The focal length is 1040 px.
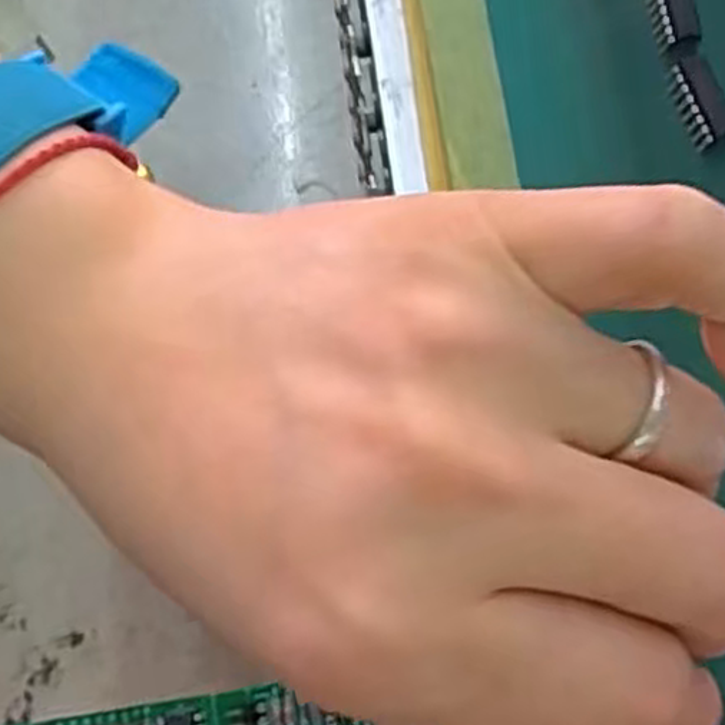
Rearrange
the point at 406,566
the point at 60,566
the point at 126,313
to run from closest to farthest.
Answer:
the point at 406,566
the point at 126,313
the point at 60,566

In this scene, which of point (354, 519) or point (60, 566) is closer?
point (354, 519)

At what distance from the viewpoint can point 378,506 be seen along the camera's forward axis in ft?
0.417

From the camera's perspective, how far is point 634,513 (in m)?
0.135

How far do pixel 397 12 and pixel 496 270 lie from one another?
0.110 metres

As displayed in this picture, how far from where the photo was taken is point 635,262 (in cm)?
13.4

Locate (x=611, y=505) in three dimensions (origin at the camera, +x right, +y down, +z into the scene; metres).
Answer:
(0.032, 0.018, 0.134)

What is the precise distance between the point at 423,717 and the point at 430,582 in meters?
0.017

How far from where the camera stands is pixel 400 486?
12.7 centimetres

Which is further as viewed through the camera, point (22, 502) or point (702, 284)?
point (22, 502)

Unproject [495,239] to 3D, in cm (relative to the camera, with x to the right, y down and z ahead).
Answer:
(1.8, -1.7, 14.1)

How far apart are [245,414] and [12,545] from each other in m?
0.196

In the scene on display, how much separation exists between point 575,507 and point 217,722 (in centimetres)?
10.0

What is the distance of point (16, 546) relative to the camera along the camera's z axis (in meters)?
0.312

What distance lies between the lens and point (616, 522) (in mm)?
134

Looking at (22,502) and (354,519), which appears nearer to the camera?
(354,519)

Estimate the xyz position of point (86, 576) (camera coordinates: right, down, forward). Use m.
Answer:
(-0.079, 0.061, 0.308)

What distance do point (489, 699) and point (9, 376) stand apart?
0.089 metres

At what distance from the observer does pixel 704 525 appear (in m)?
0.141

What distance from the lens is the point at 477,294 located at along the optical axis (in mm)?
137

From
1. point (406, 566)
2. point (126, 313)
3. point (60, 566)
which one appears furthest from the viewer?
point (60, 566)

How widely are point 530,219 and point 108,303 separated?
6.6 centimetres

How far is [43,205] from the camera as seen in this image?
0.165 meters
